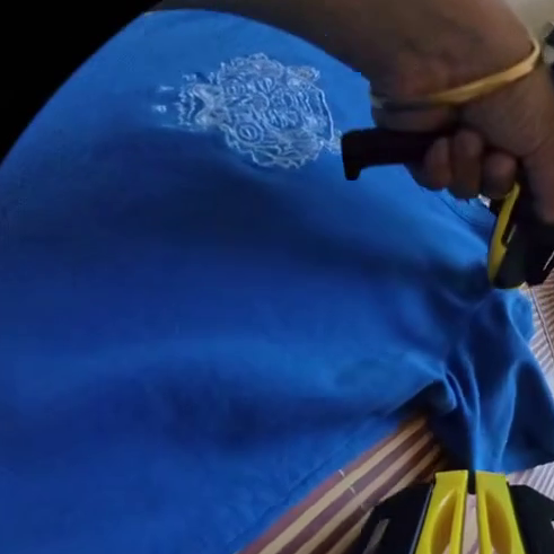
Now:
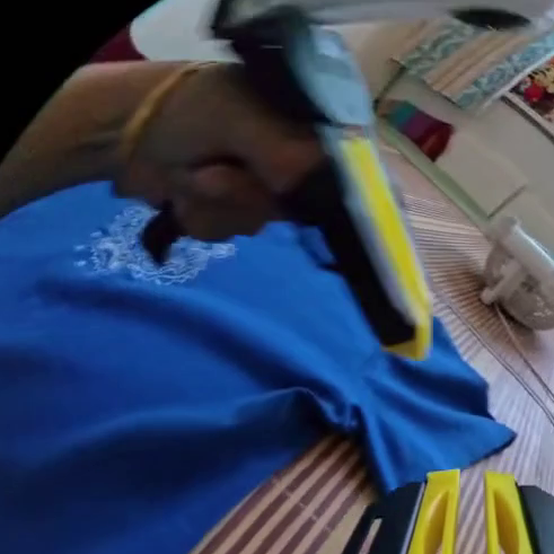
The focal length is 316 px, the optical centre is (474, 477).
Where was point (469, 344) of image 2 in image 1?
[545, 356]
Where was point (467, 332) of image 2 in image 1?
[545, 340]
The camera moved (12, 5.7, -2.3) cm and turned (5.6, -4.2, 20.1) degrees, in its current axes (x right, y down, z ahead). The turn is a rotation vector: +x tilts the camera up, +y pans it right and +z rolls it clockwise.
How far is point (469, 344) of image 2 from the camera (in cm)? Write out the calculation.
Same point in image 1: (545, 356)
Lens distortion: too large to triangulate
Depth by eye ~ 67.1 cm
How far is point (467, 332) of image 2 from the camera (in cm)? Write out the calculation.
Same point in image 1: (545, 340)
Lens distortion: too large to triangulate
Depth by eye ~ 69.6 cm
